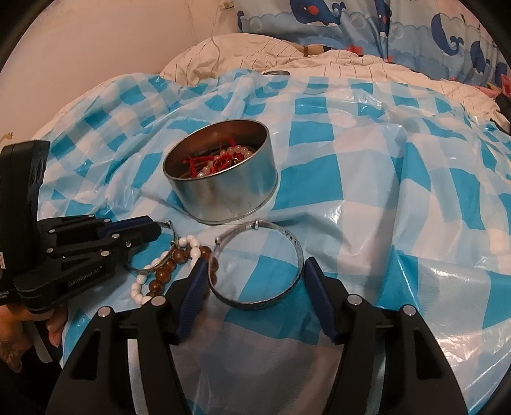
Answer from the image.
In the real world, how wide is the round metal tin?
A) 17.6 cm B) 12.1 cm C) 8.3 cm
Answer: C)
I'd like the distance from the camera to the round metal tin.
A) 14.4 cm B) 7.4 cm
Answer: A)
